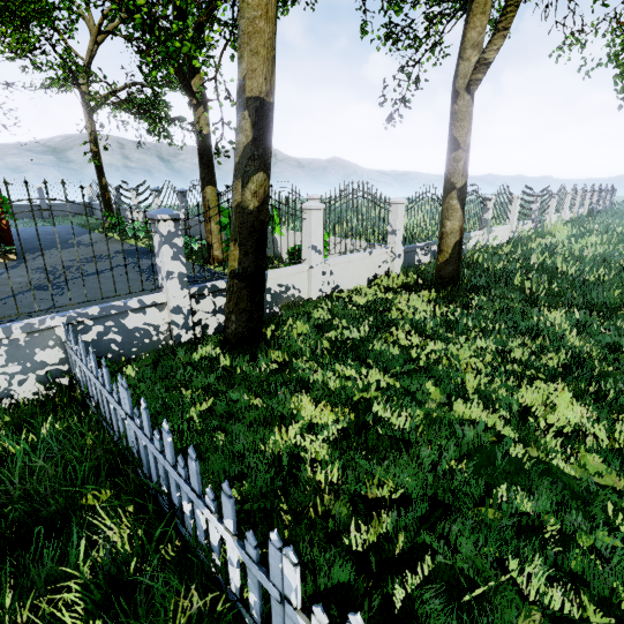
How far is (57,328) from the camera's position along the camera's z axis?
5331mm

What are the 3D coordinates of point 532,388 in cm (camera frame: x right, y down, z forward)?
(290, 100, 480)

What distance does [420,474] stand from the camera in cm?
357

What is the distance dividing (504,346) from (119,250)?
16236 millimetres

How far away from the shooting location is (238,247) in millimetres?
5709

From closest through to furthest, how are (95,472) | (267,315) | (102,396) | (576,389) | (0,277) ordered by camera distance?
(95,472)
(102,396)
(576,389)
(267,315)
(0,277)

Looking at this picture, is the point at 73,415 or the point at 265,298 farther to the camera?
the point at 265,298

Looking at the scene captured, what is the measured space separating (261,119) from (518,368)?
17.1ft

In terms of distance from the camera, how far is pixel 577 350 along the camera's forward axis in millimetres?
6008

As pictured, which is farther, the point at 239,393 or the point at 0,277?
the point at 0,277

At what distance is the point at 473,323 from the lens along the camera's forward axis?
7.08m

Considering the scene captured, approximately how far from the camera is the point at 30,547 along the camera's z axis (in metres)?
3.10

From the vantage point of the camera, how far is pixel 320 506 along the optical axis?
11.4ft

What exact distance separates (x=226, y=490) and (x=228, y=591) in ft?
3.09

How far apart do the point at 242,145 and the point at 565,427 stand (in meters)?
5.56

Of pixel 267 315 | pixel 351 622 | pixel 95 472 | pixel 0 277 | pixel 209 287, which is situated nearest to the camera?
pixel 351 622

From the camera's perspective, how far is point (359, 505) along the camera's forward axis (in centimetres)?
320

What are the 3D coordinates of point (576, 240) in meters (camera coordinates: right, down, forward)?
(12.88, -3.50, 17.47)

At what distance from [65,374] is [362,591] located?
5056 millimetres

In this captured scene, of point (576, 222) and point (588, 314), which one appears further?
point (576, 222)

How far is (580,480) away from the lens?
12.5ft

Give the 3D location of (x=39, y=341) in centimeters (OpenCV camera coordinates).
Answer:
(-375, 41, 523)

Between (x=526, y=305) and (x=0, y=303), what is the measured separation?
12835 mm
